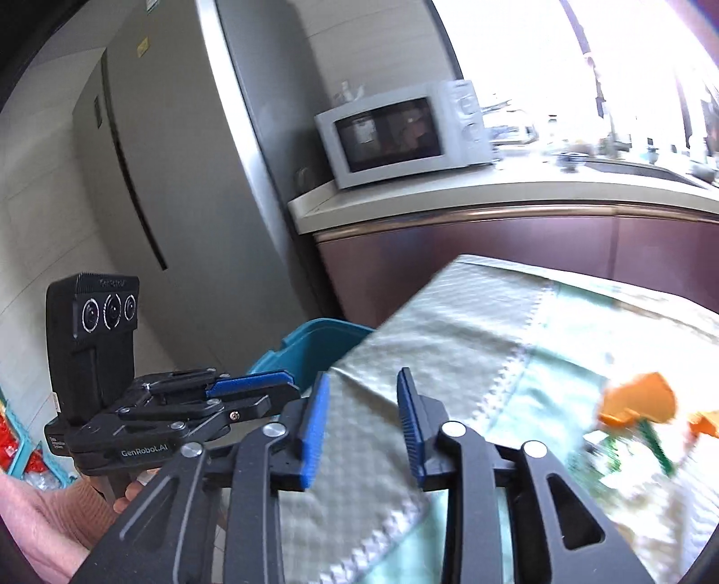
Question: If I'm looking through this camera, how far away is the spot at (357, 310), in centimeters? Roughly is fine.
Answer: 77

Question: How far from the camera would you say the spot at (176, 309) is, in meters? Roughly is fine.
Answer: 0.87

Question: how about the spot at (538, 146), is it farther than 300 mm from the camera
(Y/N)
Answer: Y

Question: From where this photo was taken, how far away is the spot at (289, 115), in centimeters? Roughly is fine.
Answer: 63

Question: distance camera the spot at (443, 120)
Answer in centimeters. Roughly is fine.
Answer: 56

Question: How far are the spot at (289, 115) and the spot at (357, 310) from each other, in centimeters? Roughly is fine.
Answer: 61

